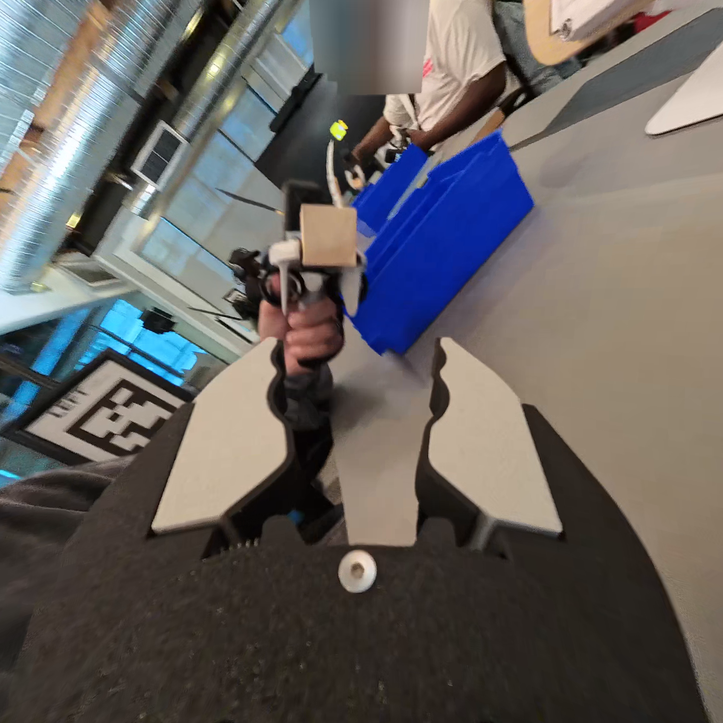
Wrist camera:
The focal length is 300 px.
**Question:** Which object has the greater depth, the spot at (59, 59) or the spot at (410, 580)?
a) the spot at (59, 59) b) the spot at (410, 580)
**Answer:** a)

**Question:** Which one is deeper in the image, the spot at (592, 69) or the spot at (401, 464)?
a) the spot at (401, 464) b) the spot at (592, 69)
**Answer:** b)

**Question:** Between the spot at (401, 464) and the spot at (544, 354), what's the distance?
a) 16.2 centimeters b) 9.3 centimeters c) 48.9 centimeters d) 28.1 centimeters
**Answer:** a)

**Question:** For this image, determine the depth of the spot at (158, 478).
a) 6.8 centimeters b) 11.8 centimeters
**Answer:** a)

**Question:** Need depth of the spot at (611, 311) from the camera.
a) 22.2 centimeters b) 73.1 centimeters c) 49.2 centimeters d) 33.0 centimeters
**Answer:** a)

